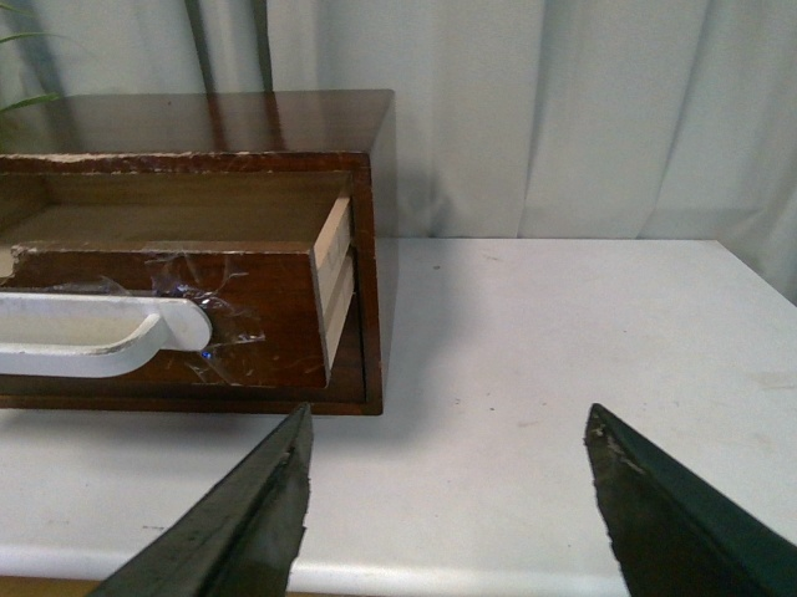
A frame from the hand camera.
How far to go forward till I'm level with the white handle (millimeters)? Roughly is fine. Around 125 millimeters
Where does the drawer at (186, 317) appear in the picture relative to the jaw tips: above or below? Above
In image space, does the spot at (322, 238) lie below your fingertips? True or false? False
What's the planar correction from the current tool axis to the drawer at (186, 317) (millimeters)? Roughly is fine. 109 millimeters left, 53 millimeters down
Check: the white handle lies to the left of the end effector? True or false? True
